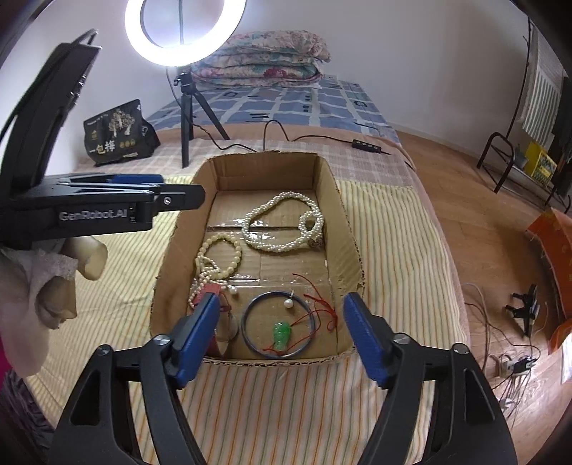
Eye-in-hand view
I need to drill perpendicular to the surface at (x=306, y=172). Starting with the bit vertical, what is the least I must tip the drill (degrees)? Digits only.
81
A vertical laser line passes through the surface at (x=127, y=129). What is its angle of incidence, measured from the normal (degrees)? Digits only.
71
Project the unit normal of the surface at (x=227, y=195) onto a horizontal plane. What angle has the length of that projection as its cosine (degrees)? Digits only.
86
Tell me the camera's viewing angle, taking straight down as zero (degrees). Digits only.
41
